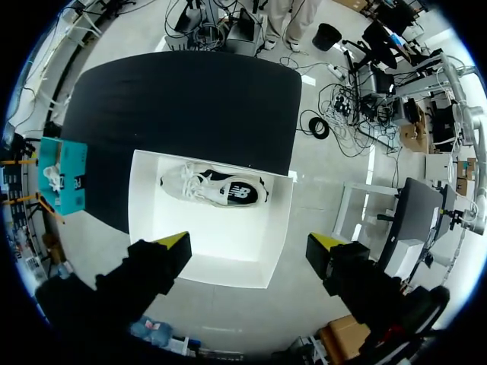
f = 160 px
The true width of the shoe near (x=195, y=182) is 8.4 centimeters.
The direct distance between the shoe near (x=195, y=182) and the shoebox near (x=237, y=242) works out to 24.0 centimeters.
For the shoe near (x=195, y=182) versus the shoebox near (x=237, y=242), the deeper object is the shoebox.
